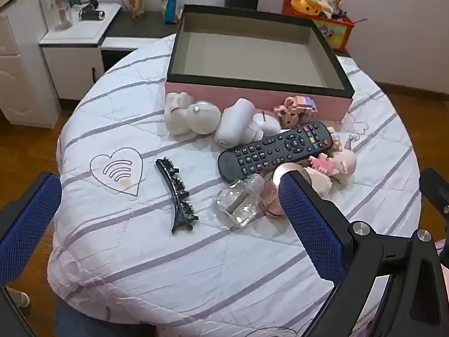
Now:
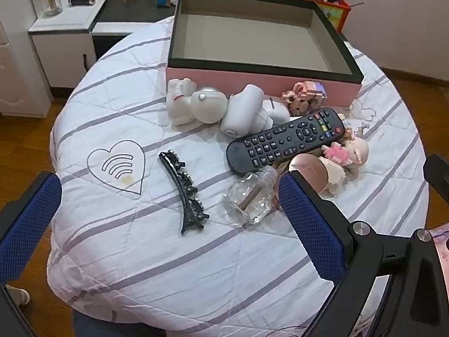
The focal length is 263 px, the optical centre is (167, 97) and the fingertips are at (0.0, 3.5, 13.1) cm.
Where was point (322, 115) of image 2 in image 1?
[311, 128]
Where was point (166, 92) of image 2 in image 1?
[164, 105]
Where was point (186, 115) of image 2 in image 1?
[182, 126]
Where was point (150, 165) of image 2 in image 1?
[147, 170]
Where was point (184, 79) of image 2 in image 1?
[181, 93]
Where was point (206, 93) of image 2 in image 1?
[200, 106]
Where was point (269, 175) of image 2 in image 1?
[256, 182]
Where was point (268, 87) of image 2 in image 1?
[261, 101]
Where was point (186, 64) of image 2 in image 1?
[184, 80]
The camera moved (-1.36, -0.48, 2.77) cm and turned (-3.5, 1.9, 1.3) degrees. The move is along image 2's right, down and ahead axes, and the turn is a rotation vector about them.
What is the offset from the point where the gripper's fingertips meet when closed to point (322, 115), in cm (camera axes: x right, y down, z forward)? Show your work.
Match in image 1: (311, 128)
Lens distortion: too large to triangulate
Depth: about 28.0 cm
Right of the camera: about 18.9 cm
Down from the camera: about 2.2 cm
From the fingertips = (right, down, depth) - fingertips = (18.9, 2.2, 28.0) - (0.0, 3.5, 13.1) = (18.9, -1.3, 14.9) cm
Is that point where the fingertips would close? no
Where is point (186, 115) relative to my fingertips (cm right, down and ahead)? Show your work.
Match in image 1: (182, 126)
Lens distortion: small
With the camera's turn undone = (182, 126) rotated by (3.5, -1.9, -1.3) degrees = (174, 110)
Disparity in x = 174 - 186 = -12 px
Pixels from centre = 174 - 167 = 7 px
Depth = (focal length * move right - pixels from centre * move ahead) / disparity = (263 * (-1.36) - 7 * 2.77) / (-12) = (-357.68 - 19.39) / (-12) = -377.07 / (-12) = 31.4 cm
Right of the camera = (x - centre x) * depth / focal length = (186 - 167) * 31.4 / 263 = 2.3 cm
Down from the camera = (y - centre y) * depth / focal length = (115 - 97) * 31.4 / 263 = 2.1 cm
From the fingertips = (right, down, depth) - fingertips = (2.3, 2.1, 31.4) - (0.0, 3.5, 13.1) = (2.3, -1.4, 18.3) cm
Is that point where the fingertips would close? no
